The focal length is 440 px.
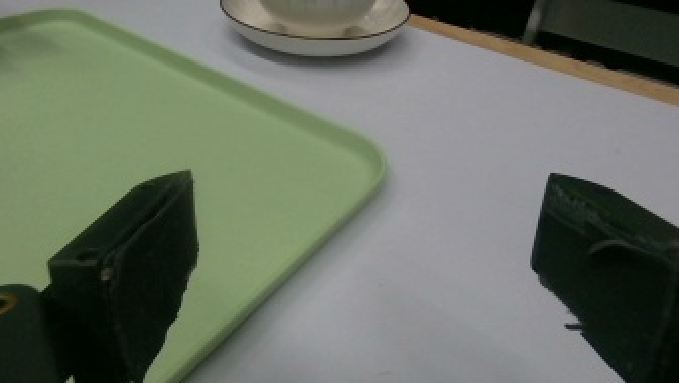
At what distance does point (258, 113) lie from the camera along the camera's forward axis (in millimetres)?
304

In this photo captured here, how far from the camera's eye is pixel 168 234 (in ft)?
0.26

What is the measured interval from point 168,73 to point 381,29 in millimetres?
196

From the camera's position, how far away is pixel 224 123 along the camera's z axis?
0.29 metres

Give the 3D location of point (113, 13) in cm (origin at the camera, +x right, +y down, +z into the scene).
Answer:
(-23.6, -18.6, 44.0)

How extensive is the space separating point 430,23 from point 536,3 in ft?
4.08

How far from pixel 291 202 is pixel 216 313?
76 mm

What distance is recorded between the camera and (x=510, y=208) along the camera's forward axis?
0.841 feet

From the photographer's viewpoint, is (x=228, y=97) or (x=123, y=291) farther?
(x=228, y=97)

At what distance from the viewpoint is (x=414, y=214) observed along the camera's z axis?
246 millimetres

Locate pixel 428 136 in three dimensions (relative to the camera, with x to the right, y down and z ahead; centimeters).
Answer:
(6.1, -3.9, 30.7)

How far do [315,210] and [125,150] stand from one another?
0.13 metres

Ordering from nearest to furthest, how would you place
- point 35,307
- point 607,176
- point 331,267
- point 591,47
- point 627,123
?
point 35,307 → point 331,267 → point 607,176 → point 627,123 → point 591,47

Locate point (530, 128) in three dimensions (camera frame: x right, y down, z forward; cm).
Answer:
(14.1, -4.7, 32.7)

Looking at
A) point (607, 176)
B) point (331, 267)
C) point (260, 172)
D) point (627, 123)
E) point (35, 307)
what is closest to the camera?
point (35, 307)

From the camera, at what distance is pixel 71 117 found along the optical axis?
28.5cm

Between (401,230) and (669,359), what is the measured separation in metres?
0.17

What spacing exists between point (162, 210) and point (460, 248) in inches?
7.10

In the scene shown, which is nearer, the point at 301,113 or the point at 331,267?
the point at 331,267

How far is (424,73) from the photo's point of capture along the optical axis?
15.05 inches

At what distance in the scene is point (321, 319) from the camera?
0.19 metres

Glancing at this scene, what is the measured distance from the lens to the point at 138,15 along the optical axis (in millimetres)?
442

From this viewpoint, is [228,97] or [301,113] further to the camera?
[228,97]
